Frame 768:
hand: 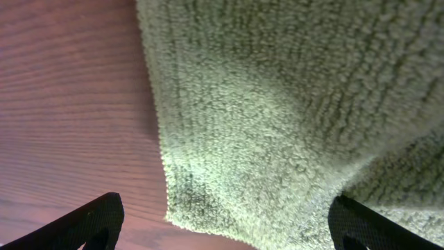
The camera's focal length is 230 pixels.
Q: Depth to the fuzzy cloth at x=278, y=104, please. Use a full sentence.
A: The distance between the camera and the fuzzy cloth at x=278, y=104 comes out to 7.7cm.
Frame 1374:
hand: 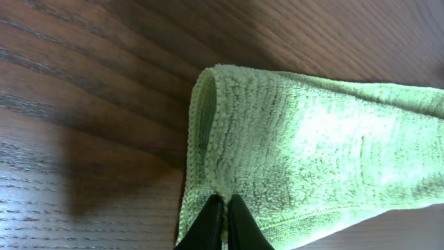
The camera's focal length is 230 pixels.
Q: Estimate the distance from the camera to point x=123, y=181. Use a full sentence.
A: From the viewpoint of this photo, point x=123, y=181 is 10.3cm away.
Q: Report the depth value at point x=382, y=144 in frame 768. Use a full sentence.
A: The depth of point x=382, y=144 in frame 768 is 7.3cm.
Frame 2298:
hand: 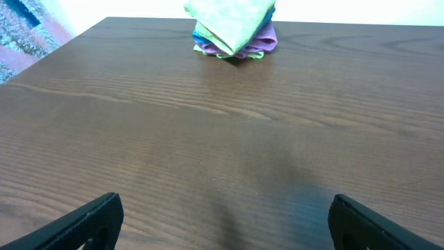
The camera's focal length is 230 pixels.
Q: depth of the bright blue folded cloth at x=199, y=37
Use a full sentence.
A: The distance from the camera to the bright blue folded cloth at x=199, y=37 is 42.3cm.
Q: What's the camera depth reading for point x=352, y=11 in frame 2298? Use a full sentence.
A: The picture puts point x=352, y=11 in frame 2298 at a depth of 50.7cm.
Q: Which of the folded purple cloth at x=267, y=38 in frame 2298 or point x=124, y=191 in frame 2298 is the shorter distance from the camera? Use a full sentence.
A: Weighing the folded purple cloth at x=267, y=38 in frame 2298 against point x=124, y=191 in frame 2298 for camera distance, the nearer is point x=124, y=191 in frame 2298.
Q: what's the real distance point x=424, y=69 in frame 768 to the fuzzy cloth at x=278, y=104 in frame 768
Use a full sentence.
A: The distance separating point x=424, y=69 in frame 768 and the fuzzy cloth at x=278, y=104 in frame 768 is roughly 3.9cm.
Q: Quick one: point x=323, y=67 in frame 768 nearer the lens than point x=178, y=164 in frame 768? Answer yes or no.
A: yes
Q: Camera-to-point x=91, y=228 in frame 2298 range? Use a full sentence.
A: From the lens, point x=91, y=228 in frame 2298 is about 7.5cm away.
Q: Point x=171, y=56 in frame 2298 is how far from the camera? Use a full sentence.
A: The range from the camera to point x=171, y=56 in frame 2298 is 46.1cm.
